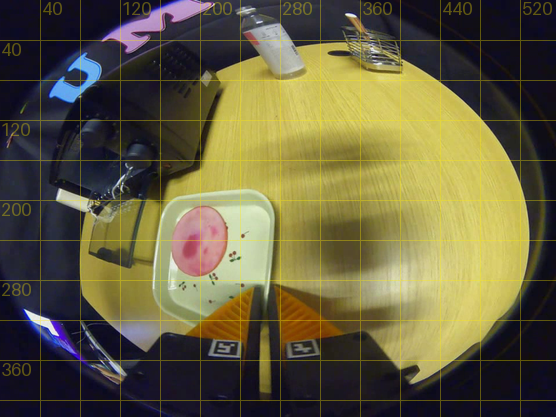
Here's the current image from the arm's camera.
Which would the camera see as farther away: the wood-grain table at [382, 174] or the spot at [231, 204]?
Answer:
the spot at [231, 204]
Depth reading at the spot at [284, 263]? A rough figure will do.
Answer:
15 cm
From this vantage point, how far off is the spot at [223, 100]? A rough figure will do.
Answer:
29 cm
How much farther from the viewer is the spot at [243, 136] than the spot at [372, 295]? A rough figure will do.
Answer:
11 cm
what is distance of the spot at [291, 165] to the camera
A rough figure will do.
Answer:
18 cm
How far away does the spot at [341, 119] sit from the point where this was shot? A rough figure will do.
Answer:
18 cm
